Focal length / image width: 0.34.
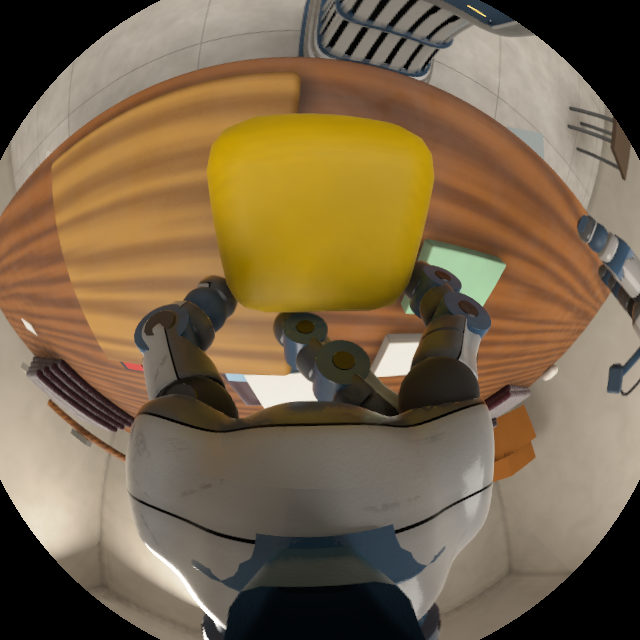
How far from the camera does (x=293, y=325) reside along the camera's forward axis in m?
0.100

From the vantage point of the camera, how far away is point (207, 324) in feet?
0.271

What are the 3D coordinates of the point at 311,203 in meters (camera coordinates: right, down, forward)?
(-0.003, -0.037, 0.061)

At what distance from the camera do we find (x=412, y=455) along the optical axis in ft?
0.103

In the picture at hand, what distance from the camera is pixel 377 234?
69 mm

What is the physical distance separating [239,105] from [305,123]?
0.408 ft

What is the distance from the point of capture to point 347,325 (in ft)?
1.004

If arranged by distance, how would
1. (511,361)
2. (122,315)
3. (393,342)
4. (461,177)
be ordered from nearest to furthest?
(461,177), (122,315), (393,342), (511,361)

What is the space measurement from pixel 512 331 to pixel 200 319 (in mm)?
576

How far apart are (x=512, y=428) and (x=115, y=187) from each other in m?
2.363

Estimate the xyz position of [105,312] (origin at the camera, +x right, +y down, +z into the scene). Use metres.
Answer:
(-0.279, -0.010, 0.181)

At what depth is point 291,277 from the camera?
0.260 feet

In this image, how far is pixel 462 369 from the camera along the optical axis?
1.91 inches

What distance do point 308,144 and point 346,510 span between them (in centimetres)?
8.4

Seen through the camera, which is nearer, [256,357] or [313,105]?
[313,105]

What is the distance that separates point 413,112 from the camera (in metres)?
0.116

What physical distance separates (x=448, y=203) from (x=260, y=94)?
8.20 inches

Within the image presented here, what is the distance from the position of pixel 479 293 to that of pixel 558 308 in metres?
0.426

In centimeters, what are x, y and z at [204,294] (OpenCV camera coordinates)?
(-5.2, -1.1, 8.7)

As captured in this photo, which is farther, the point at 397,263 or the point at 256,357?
the point at 256,357

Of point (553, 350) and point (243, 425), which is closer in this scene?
point (243, 425)

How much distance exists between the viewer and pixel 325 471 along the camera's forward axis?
0.088ft

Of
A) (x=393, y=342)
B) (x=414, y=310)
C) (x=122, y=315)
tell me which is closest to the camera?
(x=414, y=310)
